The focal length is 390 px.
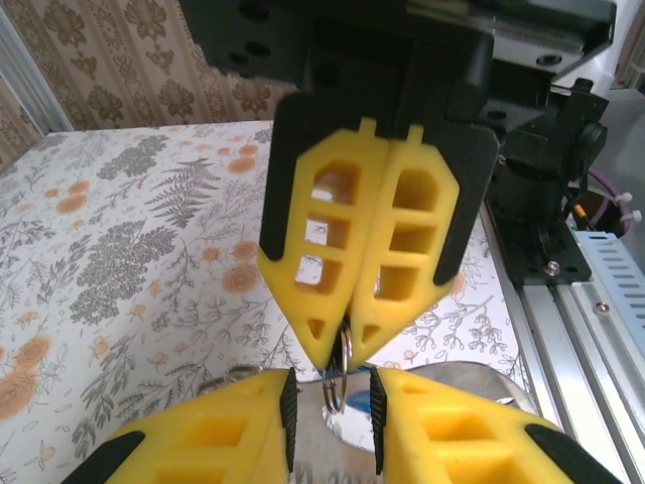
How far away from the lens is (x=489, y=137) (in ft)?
0.298

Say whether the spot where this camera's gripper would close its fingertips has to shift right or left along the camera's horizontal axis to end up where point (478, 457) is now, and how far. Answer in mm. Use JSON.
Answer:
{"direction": "right", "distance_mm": 21}

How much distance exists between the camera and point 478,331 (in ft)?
1.100

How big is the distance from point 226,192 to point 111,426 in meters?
0.301

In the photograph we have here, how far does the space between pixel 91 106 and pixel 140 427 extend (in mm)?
832

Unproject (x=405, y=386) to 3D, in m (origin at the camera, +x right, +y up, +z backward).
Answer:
(0.016, -0.029, -0.080)

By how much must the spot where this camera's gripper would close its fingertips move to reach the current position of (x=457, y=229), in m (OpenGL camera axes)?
(0.031, 0.038, -0.003)

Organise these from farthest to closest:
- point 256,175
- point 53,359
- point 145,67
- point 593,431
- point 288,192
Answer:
point 145,67 > point 256,175 > point 53,359 > point 593,431 > point 288,192

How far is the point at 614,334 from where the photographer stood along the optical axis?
321mm

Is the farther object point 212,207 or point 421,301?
point 212,207

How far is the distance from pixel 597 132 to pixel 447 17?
0.299m

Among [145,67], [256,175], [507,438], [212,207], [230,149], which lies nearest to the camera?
[507,438]

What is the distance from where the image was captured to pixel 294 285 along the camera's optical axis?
9.7 cm

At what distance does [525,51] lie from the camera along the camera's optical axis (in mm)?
99

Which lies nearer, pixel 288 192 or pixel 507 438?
pixel 507 438

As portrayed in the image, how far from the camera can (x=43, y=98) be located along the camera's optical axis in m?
0.711

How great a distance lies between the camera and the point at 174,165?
58.1 cm

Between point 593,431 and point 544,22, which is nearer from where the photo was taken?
point 544,22

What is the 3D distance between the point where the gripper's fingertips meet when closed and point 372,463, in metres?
0.213

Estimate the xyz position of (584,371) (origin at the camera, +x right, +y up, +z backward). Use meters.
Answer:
(0.201, -0.100, -0.302)

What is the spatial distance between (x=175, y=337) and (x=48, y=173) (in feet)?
1.396

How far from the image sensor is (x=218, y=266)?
422mm

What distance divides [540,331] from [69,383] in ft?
1.338

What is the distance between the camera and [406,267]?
10.3 cm

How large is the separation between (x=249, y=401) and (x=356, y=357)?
0.037 m

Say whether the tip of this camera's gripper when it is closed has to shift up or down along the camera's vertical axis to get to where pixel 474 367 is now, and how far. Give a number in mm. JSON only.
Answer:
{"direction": "down", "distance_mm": 65}

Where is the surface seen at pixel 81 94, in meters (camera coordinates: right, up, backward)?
(-0.451, 0.273, -0.716)
